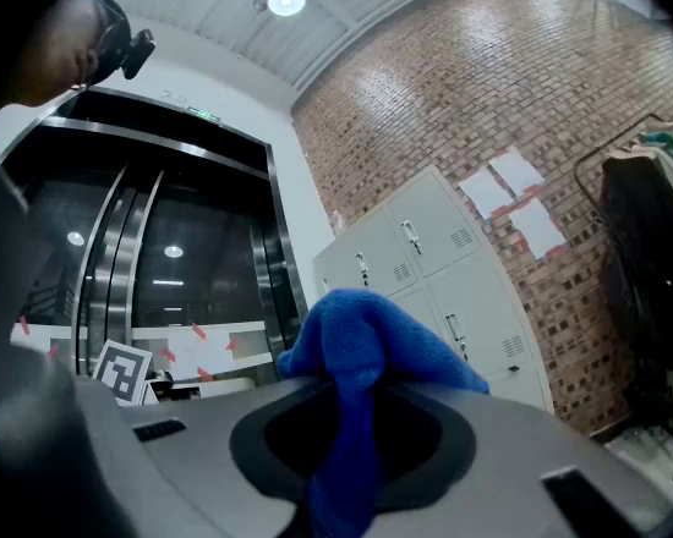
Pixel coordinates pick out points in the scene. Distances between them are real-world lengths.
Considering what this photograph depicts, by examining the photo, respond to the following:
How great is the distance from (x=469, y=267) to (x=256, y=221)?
1444 mm

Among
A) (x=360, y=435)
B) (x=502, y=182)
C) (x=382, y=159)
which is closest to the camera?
(x=360, y=435)

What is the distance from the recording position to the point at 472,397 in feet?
0.184

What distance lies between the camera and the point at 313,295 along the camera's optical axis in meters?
1.127

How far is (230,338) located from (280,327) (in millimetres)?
301

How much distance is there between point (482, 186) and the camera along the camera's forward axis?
881mm

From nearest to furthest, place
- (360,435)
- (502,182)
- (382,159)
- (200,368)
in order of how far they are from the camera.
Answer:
(360,435) < (200,368) < (502,182) < (382,159)

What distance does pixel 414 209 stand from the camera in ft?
2.513

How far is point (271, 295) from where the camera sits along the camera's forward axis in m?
1.159

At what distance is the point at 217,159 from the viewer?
45.98 inches

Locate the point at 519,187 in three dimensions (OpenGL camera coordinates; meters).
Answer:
(1.024, 0.491, -0.724)

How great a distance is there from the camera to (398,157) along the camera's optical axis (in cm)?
132.9

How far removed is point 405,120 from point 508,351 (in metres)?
1.800

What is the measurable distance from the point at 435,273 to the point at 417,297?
123mm

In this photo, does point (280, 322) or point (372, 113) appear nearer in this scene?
point (280, 322)

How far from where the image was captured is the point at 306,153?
233.7 cm

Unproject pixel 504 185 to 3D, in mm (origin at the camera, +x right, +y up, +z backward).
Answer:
(963, 514, -785)

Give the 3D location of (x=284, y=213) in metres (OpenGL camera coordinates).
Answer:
(-0.387, 0.413, -1.342)

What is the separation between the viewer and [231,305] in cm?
96.0

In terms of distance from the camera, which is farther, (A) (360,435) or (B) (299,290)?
(B) (299,290)

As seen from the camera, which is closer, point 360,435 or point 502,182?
point 360,435

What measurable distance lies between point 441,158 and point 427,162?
0.332ft

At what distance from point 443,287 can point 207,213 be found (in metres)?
1.484
